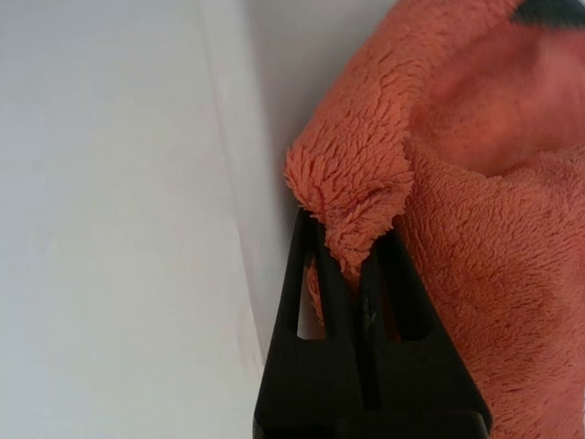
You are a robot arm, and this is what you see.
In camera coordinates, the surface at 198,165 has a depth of 0.201 m.
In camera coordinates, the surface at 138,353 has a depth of 0.216 m.
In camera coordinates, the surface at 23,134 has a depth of 0.246 m.
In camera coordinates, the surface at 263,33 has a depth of 0.190 m.
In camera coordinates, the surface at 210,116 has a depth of 0.198 m.
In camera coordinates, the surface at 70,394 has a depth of 0.231 m.
